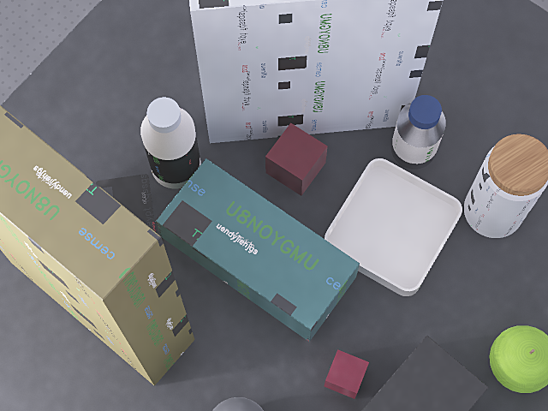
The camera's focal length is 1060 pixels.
For the log: distance between the block located at (295, 159) and the box located at (257, 249)?
A) 0.101 metres
B) 0.214 metres
Answer: A
How far is point (498, 364) from where the picture was taken?
A) 0.968 metres
B) 1.712 metres
Answer: A
What depth does the camera see the box located at (257, 249) at?
A) 0.997 metres
B) 0.591 metres
Answer: A
Estimate the camera's range to the block located at (295, 159).
A) 1.617 metres
B) 0.662 metres
C) 0.424 metres
D) 1.035 metres
Answer: D
